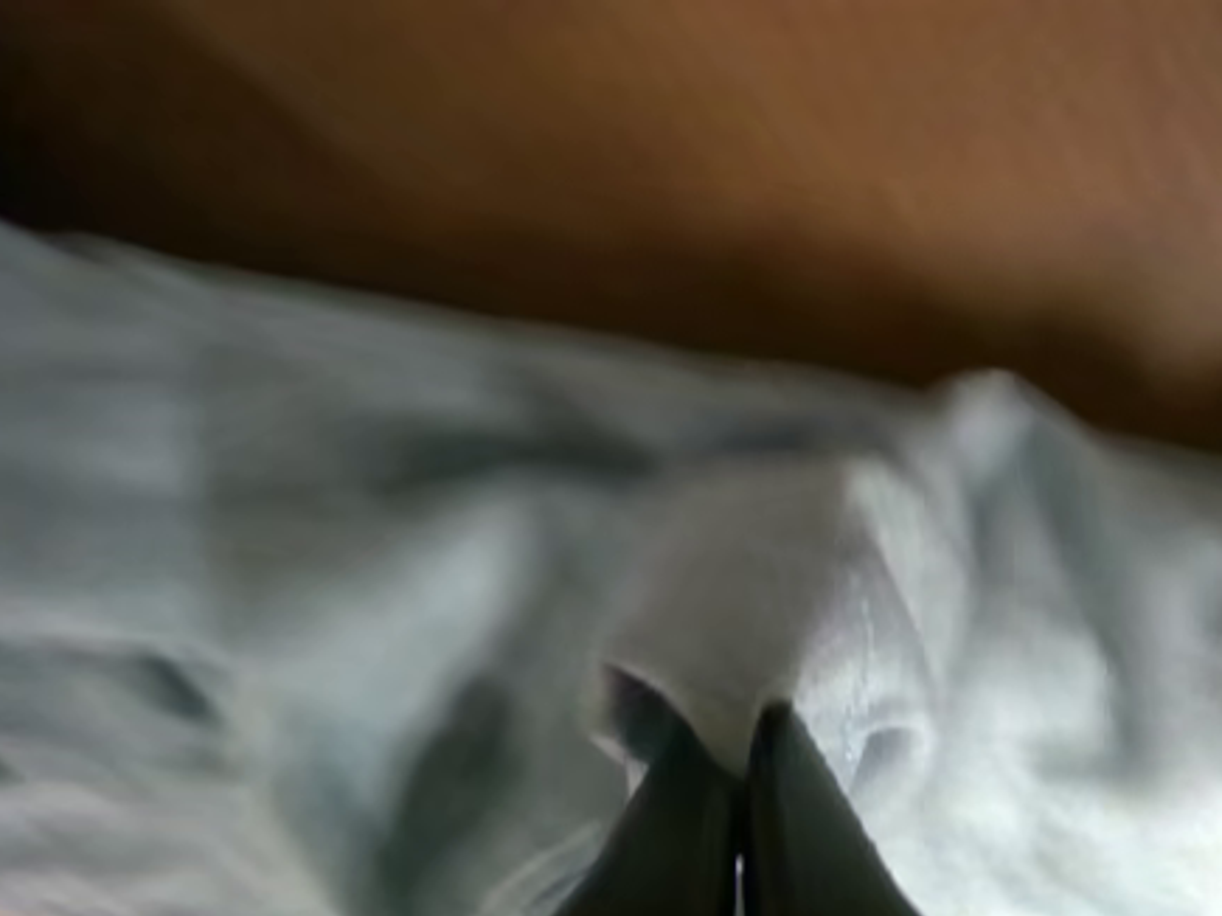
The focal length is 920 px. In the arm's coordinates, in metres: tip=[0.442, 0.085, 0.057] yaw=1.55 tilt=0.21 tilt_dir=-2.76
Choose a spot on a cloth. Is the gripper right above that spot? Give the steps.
Cloth: pixel (299, 538)
Spot straight below the gripper: (768, 617)
Offset right in the image ≈ -0.074 m
Offset up in the image ≈ 0.016 m
Image right, in the arm's axes = (cos(yaw), sin(yaw)) = (cos(1.55), sin(1.55)) = (0.021, 1.000)
Image up, in the arm's axes = (-sin(yaw), cos(yaw)) = (-1.000, 0.021)
Move = offset right × image right + offset up × image up = -0.074 × (0.021, 1.000) + 0.016 × (-1.000, 0.021) = (-0.018, -0.074) m
New position = tip + move = (0.442, 0.085) + (-0.018, -0.074) = (0.424, 0.011) m
Distance to move = √((-0.018)² + (-0.074)²) = 0.076 m
Lined up (within 0.02 m)? 0.076 ≥ 0.02, so no
